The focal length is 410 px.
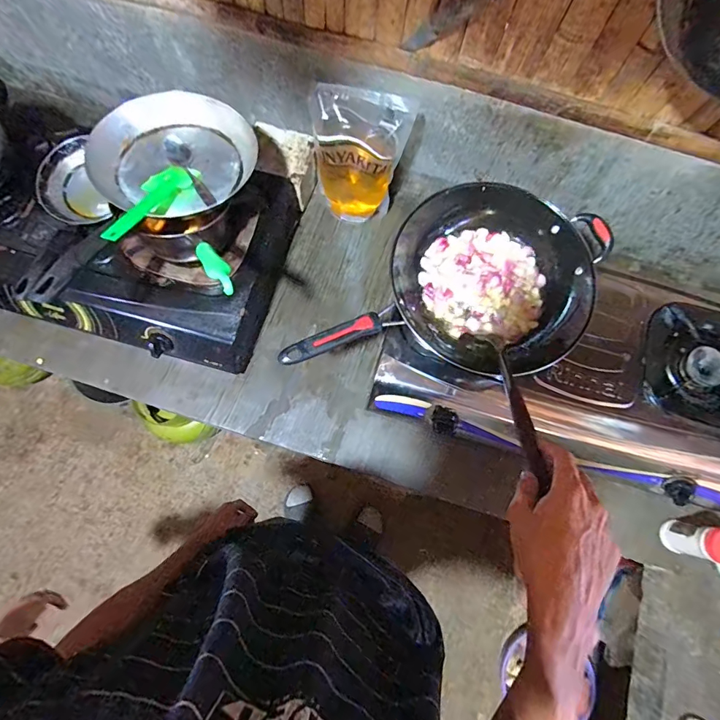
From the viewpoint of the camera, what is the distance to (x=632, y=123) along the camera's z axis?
0.60m

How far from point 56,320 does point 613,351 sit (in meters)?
1.01

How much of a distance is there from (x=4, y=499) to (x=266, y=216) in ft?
4.08

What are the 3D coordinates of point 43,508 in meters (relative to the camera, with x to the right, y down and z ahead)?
(-0.971, 0.456, 1.264)

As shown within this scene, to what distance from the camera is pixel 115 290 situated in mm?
717

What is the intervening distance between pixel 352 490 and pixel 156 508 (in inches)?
25.10

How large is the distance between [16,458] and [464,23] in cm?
163.0

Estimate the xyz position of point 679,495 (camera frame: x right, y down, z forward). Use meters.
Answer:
(0.535, 0.227, 0.690)

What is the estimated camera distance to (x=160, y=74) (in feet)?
2.50

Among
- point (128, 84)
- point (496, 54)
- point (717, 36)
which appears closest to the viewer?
point (717, 36)

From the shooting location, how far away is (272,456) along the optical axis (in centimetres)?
139.9

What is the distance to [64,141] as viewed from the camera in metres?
0.73

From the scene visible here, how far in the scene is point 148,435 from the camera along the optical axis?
1.39m

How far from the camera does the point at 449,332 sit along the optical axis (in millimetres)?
671

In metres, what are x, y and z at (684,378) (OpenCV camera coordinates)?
(0.550, 0.032, 0.698)

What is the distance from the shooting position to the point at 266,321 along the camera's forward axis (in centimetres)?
82.7

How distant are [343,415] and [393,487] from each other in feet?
2.27

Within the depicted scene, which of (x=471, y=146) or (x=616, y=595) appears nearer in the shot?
(x=471, y=146)

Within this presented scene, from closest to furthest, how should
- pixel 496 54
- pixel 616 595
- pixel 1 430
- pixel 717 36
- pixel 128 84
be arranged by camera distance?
1. pixel 717 36
2. pixel 496 54
3. pixel 128 84
4. pixel 616 595
5. pixel 1 430

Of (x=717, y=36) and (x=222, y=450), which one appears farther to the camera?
(x=222, y=450)

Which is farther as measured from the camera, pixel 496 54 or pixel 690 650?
pixel 690 650

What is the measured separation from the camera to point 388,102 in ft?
2.09

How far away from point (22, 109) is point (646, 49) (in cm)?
118.7
